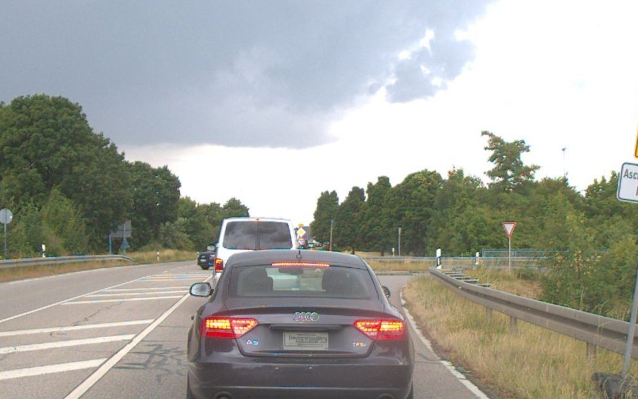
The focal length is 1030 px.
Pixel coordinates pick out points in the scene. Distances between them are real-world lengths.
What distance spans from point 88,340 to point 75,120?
63.7 m

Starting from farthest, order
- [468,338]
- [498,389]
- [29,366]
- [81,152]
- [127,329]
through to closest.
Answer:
[81,152] → [127,329] → [468,338] → [29,366] → [498,389]

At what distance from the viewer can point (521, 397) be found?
32.1 feet

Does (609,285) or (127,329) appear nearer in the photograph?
(127,329)

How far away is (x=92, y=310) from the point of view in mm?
21921

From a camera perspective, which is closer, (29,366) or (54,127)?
(29,366)

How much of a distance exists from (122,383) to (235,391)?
3.72 metres

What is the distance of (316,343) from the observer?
24.6 ft

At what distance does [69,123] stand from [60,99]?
2.51 meters

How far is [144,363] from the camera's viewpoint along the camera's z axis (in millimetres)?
12592

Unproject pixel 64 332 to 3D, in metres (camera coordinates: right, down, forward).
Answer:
(-4.11, 2.05, 16.44)

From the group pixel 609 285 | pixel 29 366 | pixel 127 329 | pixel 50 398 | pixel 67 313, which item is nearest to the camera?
pixel 50 398

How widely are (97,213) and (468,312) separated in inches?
2340

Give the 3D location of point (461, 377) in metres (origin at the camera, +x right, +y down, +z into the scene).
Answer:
(1.60, 1.90, 11.53)

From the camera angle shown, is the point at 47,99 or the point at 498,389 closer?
the point at 498,389

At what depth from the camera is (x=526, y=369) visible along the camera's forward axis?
34.4 ft

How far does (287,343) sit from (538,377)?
3410 mm

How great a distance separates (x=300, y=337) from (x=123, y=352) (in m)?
6.75

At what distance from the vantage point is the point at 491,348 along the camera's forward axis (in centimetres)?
1280

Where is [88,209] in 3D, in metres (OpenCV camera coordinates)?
(-16.84, 0.69, 74.49)

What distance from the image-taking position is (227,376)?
7392 mm

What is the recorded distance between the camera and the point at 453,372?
11.9 m

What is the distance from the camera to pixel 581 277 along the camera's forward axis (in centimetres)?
4329
